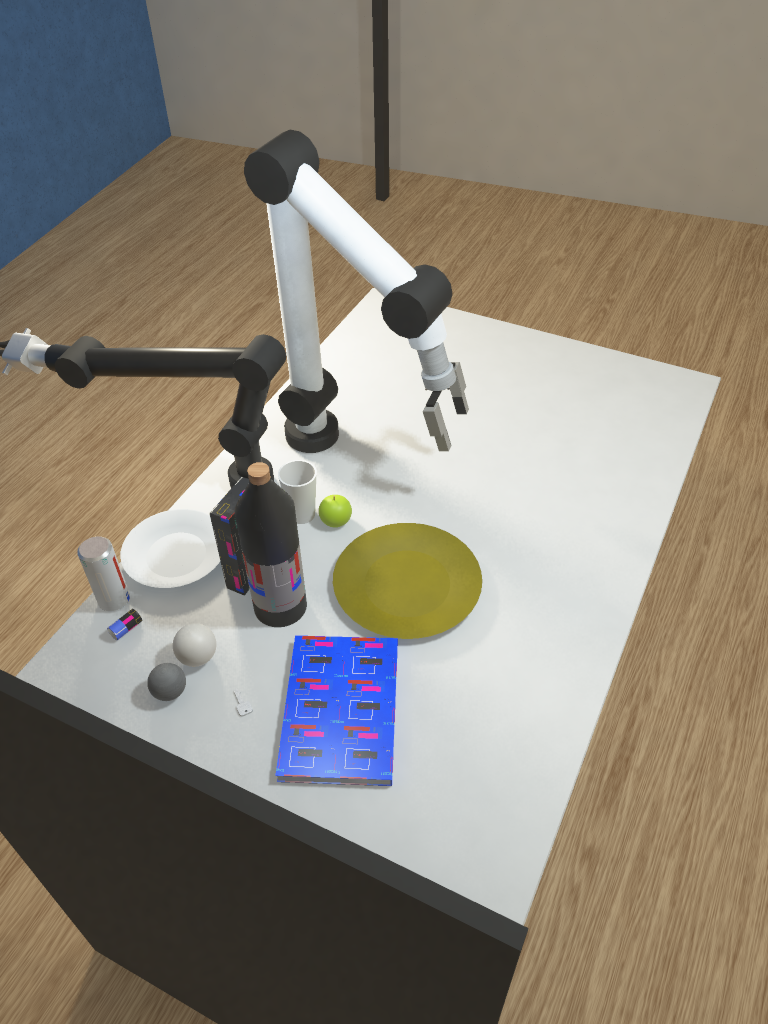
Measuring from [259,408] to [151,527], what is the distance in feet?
0.966

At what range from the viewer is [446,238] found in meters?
4.037

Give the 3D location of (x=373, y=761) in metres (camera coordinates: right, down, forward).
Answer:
(-0.015, 0.351, 1.204)

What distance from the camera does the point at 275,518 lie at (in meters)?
1.221

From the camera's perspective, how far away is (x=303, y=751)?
1216mm

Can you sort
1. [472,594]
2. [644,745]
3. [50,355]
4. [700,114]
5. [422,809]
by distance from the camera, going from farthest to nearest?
1. [700,114]
2. [644,745]
3. [50,355]
4. [472,594]
5. [422,809]

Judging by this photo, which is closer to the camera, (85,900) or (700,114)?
(85,900)

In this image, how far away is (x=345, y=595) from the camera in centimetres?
141.5

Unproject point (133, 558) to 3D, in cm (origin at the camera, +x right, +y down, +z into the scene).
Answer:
(-43.3, 8.0, 147.8)

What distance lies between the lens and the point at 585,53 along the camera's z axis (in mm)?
3845

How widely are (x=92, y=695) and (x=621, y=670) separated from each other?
1.545 meters

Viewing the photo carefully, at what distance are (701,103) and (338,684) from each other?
3598 millimetres

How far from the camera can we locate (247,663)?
1343 millimetres

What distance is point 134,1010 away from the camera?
5.931ft

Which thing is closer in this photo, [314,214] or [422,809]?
[422,809]

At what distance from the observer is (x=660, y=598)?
2.547m

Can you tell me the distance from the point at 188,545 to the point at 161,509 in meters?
1.375

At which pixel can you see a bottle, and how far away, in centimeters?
(271, 549), 125.3 centimeters

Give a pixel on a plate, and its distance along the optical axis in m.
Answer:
(407, 580), 1.449 m
